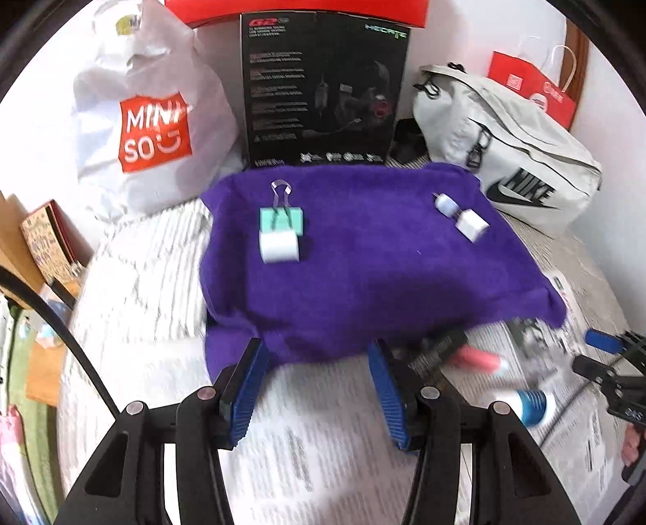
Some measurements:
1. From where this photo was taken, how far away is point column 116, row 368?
14.7 centimetres
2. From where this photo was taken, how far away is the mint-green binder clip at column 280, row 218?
24.7 centimetres
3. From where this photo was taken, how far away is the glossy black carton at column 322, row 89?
26.6 centimetres
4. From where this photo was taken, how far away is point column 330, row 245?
24.7 centimetres
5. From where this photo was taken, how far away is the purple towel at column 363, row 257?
23.9 centimetres
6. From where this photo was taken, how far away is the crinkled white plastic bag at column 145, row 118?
17.5 centimetres
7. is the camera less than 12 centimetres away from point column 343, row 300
No
